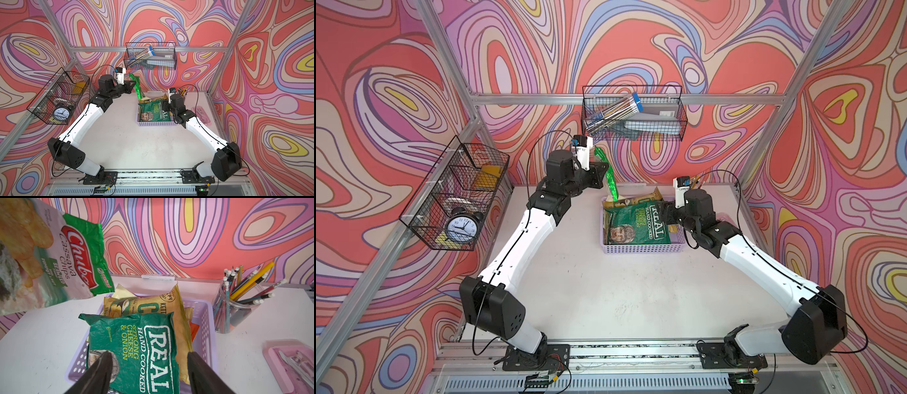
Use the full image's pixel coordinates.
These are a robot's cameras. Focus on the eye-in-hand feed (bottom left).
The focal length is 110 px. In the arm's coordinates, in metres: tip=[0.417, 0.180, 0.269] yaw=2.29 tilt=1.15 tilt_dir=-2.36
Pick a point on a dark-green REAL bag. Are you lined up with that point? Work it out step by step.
Dark-green REAL bag: pixel (135, 344)
Spot straight below the gripper: (163, 376)
Error right in the picture ≈ -0.051 m
Error up in the picture ≈ 0.050 m
Picture right, in the arm's axes = (cos(yaw), sin(yaw)) = (cos(2.29), sin(2.29)) = (-0.659, 0.752)
Picture up, in the arm's axes = (-sin(yaw), cos(yaw)) = (-0.752, -0.659)
Move = error right · picture right + error up · picture up = -0.051 · (-0.659, 0.752) + 0.050 · (-0.752, -0.659) = (-0.004, -0.071) m
New position = tip + move = (0.417, 0.180) + (-0.004, -0.071) = (0.413, 0.109) m
Distance to move = √((-0.004)² + (-0.071)²) = 0.071 m
Lined up (within 0.02 m)? 0.071 ≥ 0.02, so no
